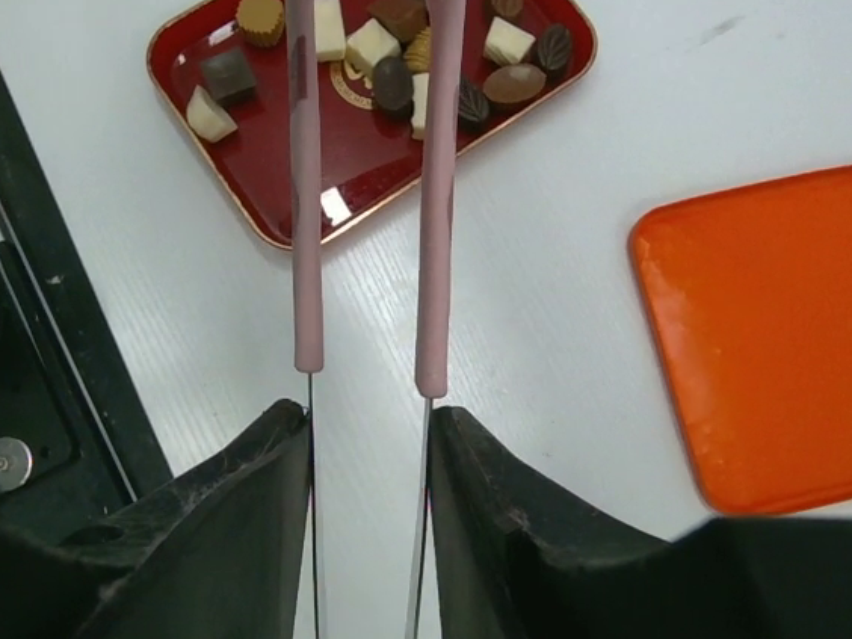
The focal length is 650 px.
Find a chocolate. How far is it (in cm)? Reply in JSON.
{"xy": [227, 71], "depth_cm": 38.1}
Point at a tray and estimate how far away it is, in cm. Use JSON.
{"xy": [840, 404], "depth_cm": 37.4}
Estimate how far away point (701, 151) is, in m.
0.401
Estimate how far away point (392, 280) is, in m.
0.384
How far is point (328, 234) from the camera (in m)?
0.376
